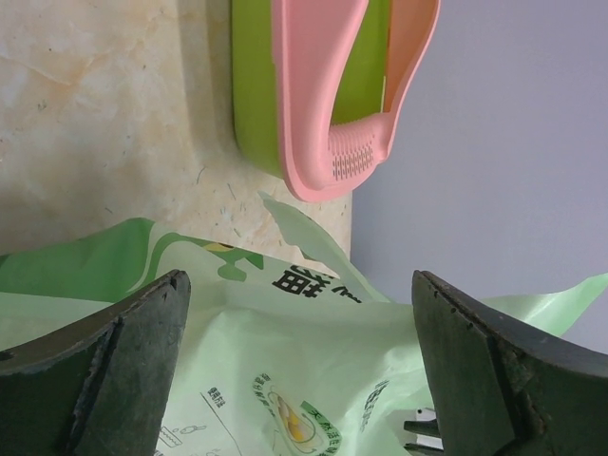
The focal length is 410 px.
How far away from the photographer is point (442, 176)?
774 millimetres

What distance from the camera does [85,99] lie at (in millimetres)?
268

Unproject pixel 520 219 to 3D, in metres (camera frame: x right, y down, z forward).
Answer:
(0.389, -0.015, 0.740)

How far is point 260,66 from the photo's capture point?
1.187ft

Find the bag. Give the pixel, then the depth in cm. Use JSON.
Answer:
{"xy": [317, 361], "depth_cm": 15.2}

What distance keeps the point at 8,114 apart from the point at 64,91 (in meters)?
0.04

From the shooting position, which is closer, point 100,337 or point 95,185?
point 100,337

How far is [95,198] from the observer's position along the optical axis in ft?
0.95

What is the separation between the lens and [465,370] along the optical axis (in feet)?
0.33

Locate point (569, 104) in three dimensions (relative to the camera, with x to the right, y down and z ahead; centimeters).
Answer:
(41.8, -19.4, 64.4)

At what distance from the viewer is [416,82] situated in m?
0.73

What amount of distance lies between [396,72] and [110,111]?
383mm

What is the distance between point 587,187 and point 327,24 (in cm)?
58.0

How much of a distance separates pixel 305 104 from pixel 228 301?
0.734 ft

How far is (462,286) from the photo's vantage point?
838mm

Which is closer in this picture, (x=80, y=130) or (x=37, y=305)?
(x=37, y=305)

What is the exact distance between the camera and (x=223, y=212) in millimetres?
427
